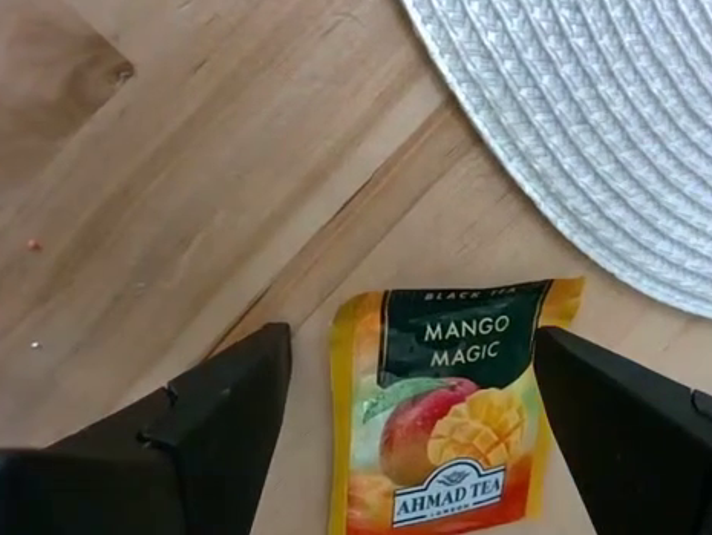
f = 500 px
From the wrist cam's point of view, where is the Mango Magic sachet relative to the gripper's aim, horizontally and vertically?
4 mm to the right; 14 mm down
